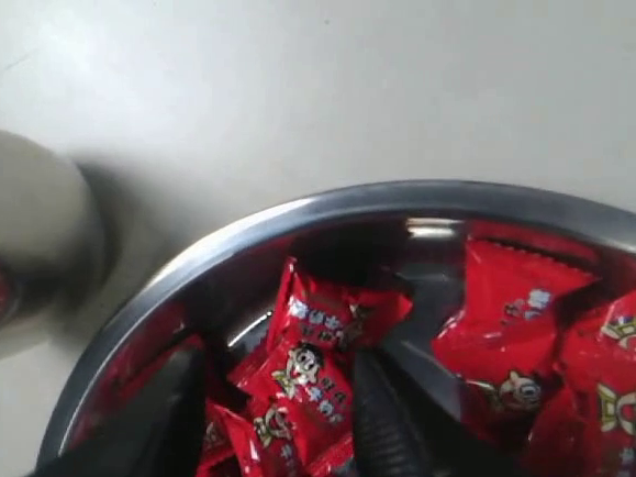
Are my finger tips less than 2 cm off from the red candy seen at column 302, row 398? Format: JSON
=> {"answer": false}
